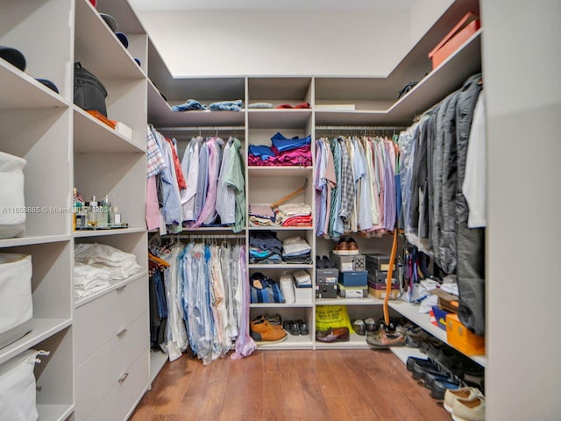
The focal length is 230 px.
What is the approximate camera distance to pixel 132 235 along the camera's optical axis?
1.36 m

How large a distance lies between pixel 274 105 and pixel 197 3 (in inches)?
45.7

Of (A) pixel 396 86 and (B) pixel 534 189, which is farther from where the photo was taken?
(A) pixel 396 86

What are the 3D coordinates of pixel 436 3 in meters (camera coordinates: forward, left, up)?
(1.93, -1.30, 1.71)

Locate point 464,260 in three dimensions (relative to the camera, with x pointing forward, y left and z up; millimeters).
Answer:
(1033, -816, -224)

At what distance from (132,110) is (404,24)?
2.58 meters

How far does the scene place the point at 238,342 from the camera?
5.84 feet

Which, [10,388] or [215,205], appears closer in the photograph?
[10,388]

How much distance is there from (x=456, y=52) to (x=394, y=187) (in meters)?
0.94

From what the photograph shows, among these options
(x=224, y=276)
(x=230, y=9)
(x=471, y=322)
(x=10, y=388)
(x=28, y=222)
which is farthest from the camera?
(x=230, y=9)

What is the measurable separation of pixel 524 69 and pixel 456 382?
64.9 inches

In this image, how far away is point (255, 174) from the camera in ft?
6.95

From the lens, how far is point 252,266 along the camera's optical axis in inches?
72.3

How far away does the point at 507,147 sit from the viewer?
966 mm

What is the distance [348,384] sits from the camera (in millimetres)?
1479

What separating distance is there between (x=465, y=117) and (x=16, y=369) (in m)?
1.88

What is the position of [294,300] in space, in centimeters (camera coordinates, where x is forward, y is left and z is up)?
(189, -11, -73)

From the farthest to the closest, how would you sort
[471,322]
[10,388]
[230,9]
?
[230,9] → [471,322] → [10,388]

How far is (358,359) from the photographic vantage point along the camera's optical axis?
1755 mm

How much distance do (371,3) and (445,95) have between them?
1.34 metres

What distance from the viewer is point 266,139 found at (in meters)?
2.27

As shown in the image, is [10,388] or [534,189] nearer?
[10,388]

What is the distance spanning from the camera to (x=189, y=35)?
223 centimetres
